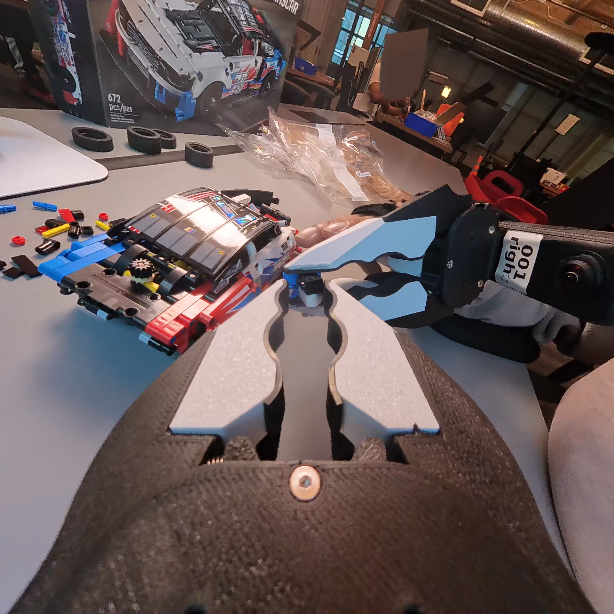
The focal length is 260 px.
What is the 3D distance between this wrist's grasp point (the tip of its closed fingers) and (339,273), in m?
0.191

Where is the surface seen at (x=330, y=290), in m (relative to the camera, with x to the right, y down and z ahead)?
(0.011, -0.008, 0.121)

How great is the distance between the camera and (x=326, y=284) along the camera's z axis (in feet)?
0.413

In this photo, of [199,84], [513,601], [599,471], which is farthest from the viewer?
[199,84]

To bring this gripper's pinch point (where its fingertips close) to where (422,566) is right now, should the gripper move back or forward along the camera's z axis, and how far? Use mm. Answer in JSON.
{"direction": "back", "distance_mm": 112}

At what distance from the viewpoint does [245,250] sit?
19.9 centimetres

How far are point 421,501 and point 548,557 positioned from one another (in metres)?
0.022

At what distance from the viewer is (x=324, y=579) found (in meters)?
0.039

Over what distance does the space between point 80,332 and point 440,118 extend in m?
3.173

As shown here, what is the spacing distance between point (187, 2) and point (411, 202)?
506 millimetres

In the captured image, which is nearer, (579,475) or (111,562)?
(111,562)

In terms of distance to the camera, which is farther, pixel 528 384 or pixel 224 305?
pixel 528 384

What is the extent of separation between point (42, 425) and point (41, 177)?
270 millimetres

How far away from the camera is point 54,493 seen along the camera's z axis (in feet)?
0.397

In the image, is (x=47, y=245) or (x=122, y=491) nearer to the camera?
(x=122, y=491)

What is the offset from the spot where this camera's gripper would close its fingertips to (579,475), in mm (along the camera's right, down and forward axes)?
(216, 148, 52)

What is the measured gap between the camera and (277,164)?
0.496m

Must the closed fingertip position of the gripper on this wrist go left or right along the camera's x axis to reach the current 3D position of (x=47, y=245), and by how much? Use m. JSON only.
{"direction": "left", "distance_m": 0.209}

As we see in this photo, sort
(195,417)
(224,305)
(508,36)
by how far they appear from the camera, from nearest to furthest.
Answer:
(195,417) → (224,305) → (508,36)

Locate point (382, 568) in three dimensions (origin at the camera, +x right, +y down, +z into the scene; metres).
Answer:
(0.012, 0.041, 0.040)

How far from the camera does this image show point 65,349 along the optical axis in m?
0.165

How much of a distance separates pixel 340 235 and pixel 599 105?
286.07 inches

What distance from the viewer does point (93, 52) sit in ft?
1.132

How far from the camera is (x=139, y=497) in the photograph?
51mm

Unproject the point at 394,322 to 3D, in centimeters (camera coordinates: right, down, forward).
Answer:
(6.2, 1.1, 18.1)

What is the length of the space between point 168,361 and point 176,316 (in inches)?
1.84

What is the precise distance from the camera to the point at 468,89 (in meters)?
4.833
